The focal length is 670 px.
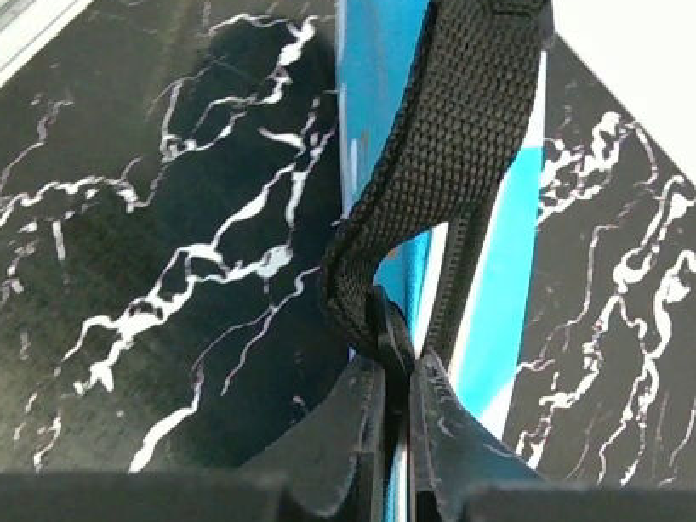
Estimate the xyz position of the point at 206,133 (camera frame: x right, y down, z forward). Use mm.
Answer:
(-69, -63, 335)

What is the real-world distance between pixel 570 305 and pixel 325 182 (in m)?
0.17

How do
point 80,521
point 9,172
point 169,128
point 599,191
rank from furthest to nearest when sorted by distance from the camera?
point 599,191 > point 169,128 > point 9,172 > point 80,521

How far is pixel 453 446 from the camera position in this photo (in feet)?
0.30

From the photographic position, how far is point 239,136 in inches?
13.45

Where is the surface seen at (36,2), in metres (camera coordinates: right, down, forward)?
(-0.141, -0.117, 0.315)

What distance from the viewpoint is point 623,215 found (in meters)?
0.43

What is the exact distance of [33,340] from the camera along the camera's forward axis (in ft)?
0.97

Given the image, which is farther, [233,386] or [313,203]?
[313,203]

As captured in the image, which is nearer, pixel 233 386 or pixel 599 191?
pixel 233 386

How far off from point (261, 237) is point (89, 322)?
8.9 centimetres

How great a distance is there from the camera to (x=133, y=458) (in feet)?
0.99

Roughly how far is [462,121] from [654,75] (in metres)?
0.37

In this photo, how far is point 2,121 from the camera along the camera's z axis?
302 millimetres

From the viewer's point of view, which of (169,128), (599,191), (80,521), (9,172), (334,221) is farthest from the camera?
(599,191)

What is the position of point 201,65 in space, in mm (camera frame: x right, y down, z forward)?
(-72, -97, 339)

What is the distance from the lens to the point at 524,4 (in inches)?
4.54

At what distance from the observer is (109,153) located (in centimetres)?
31.7

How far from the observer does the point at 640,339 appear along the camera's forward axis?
0.43m

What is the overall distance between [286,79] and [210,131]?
0.05m

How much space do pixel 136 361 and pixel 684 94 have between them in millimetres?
365

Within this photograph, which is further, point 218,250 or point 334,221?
point 334,221

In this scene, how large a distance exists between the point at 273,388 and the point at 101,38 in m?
0.18
